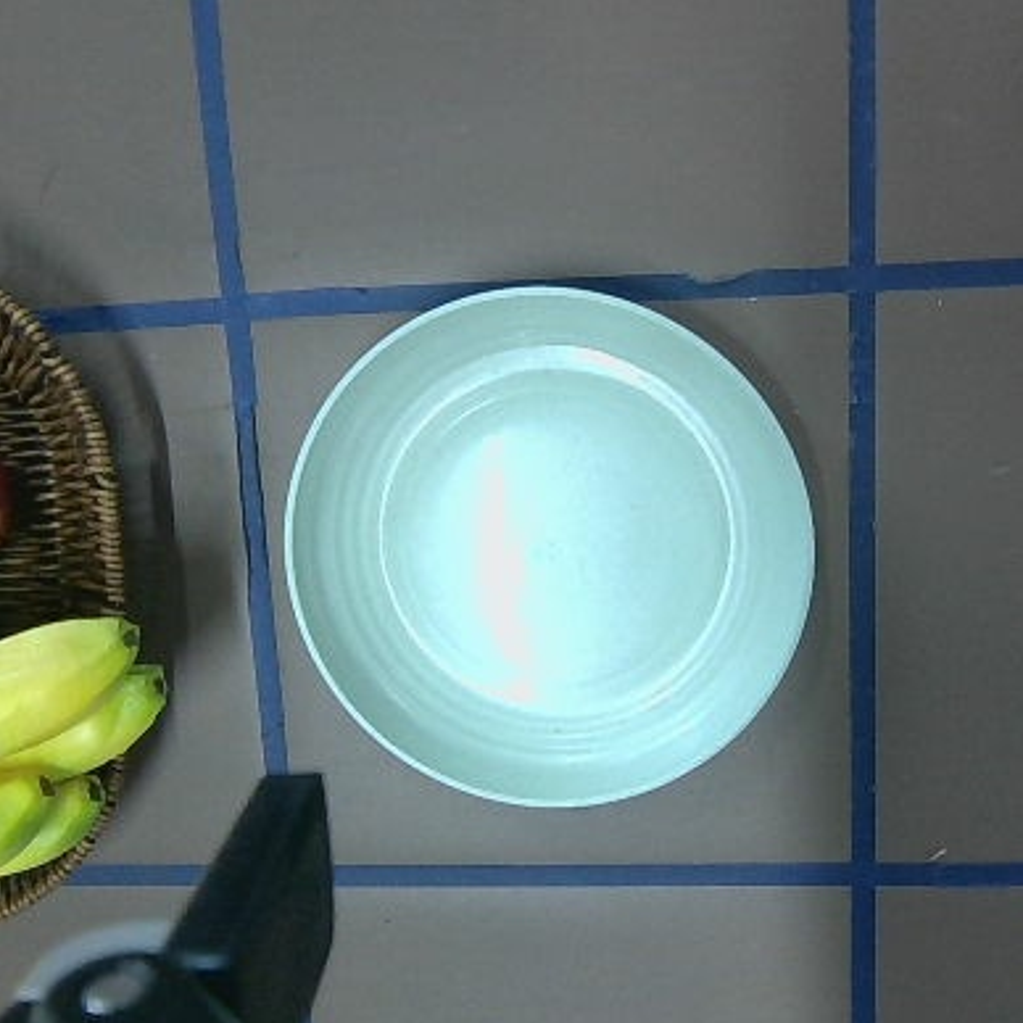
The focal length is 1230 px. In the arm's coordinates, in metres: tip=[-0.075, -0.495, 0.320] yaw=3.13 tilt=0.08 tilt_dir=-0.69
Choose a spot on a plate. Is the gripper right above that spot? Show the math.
Plate: at (549, 547)
Going straight down, the gripper lands at: (708, 470)
Gap right in the picture ~ -0.062 m
Gap up in the picture ~ -0.029 m
Picture right, in the arm's axes = (cos(yaw), sin(yaw)) = (cos(3.13), sin(3.13)) = (-1.000, 0.012)
Picture up, in the arm's axes = (-sin(yaw), cos(yaw)) = (-0.012, -1.000)
Move = gap right * picture right + gap up * picture up = -0.062 * (-1.000, 0.012) + (-0.029) * (-0.012, -1.000) = (0.062, 0.028) m
New position = tip + move = (-0.075, -0.495) + (0.062, 0.028) = (-0.013, -0.467) m
Distance to move = sqrt(0.062**2 + 0.028**2) = 0.068 m
Lined up (within 0.02 m)? 0.068 >= 0.02, so no
